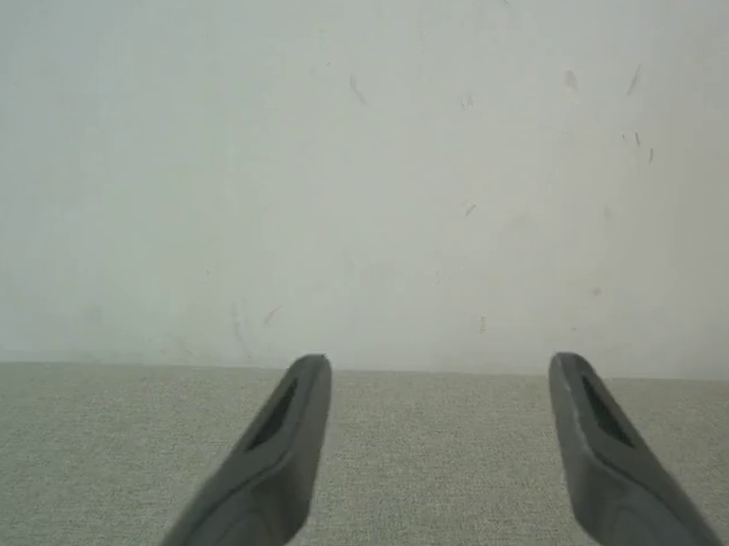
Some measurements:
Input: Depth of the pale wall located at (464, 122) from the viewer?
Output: Judging by eye, the pale wall located at (464, 122) is 53.6cm from the camera.
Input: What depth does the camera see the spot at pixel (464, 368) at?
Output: The distance between the lens and the spot at pixel (464, 368) is 63.0cm.
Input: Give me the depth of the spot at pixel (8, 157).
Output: In camera coordinates, the spot at pixel (8, 157) has a depth of 56.8cm.
